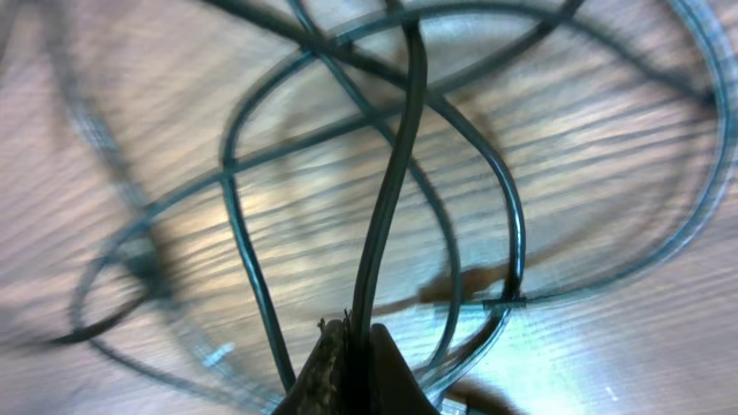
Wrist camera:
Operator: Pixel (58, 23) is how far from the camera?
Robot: ~14.8 cm
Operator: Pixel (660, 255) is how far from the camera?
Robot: ~14.0 cm
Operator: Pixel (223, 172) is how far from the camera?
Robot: ~15.7 cm
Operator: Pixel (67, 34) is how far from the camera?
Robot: ~14.9 cm
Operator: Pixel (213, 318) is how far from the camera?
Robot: ~18.1 cm
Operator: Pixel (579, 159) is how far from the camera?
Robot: ~13.4 cm
